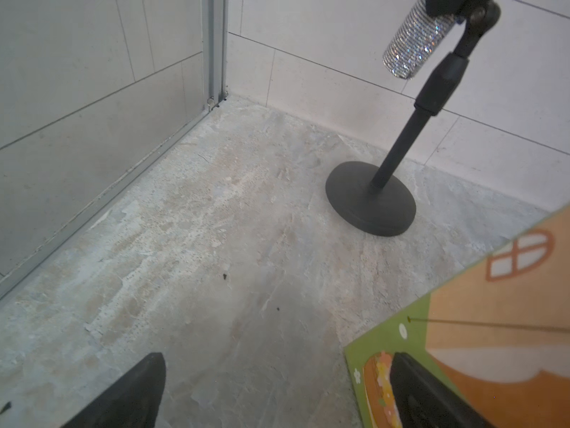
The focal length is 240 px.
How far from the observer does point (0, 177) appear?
7.09 inches

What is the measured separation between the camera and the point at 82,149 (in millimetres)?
236

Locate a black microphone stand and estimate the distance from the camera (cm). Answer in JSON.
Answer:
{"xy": [373, 200], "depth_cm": 28.9}

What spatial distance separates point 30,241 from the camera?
0.211 meters

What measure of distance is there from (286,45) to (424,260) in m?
0.344

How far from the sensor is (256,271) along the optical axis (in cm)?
20.8

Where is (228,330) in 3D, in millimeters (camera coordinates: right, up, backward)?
(-41, -81, -173)

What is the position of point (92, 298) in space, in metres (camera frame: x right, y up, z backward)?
(-0.139, -0.057, -0.167)

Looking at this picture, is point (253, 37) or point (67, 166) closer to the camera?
point (67, 166)

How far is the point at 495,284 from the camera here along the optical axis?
9.6 cm

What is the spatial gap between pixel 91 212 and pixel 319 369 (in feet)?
0.808

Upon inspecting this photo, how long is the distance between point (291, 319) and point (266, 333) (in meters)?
0.023

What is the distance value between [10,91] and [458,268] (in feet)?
1.388

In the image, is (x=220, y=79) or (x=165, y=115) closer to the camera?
(x=165, y=115)

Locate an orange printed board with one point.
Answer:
(539, 296)

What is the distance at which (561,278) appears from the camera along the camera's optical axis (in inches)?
3.06

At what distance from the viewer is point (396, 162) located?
0.869ft

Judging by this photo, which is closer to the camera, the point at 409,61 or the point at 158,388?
the point at 158,388

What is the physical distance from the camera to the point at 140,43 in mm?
260
